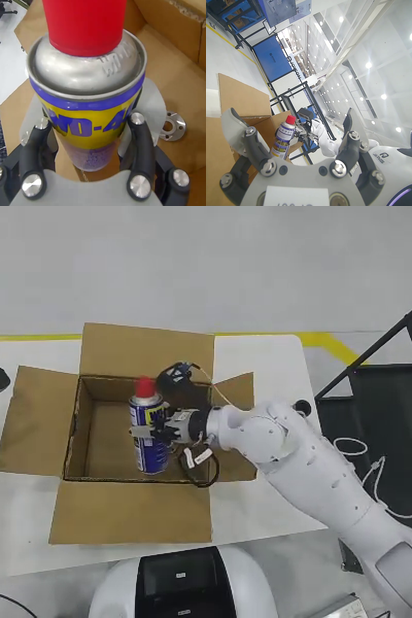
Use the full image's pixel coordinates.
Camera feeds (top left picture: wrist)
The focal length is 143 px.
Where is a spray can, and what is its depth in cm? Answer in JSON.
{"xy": [85, 84], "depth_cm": 6.6}
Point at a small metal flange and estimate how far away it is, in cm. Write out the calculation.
Position in the image: (171, 126)
Edges: (169, 141), (178, 114)
Size in the image = √((178 - 169)² + (141 - 114)²) = 28 px
Physical size ≈ 5.2 cm
Depth = focal length · physical size / size in the image = 143 · 5.2 / 28 = 26.6 cm
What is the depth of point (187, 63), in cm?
26.6
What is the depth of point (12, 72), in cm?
179.2
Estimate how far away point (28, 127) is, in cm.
9.2
